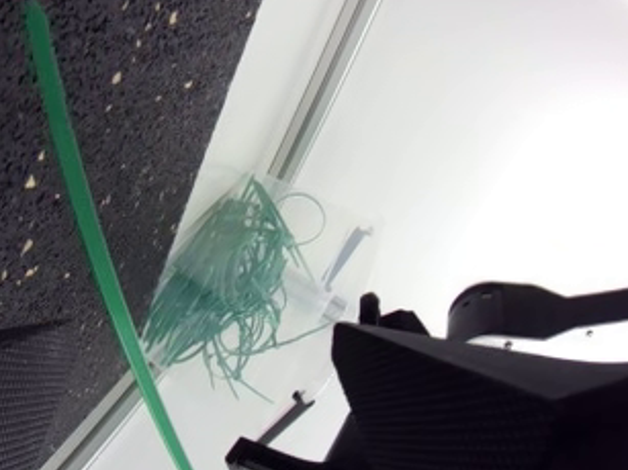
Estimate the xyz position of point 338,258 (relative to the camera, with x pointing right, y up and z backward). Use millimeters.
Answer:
(26, -25, -494)

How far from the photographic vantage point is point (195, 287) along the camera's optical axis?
15.97 inches

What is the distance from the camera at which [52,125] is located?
0.414ft

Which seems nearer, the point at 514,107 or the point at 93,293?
the point at 93,293

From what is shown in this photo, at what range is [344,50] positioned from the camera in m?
0.583

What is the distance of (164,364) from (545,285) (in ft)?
2.009

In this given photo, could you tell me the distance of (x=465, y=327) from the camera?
260 millimetres

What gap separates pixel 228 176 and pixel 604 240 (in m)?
0.596

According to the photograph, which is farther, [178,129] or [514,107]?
[514,107]

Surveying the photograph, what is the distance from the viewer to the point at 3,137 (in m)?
0.108

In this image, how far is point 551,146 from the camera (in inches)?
23.90

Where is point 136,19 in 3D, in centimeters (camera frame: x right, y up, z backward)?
(-5.9, 7.6, -14.0)

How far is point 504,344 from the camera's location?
24.8 centimetres

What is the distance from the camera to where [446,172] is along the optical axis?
0.675m

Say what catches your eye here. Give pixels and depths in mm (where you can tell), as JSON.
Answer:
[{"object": "tie", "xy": [121, 319]}, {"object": "bin", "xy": [240, 309], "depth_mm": 387}]

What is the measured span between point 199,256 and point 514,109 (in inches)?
18.71

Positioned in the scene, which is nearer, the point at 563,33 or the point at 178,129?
the point at 178,129

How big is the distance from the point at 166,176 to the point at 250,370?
266 millimetres
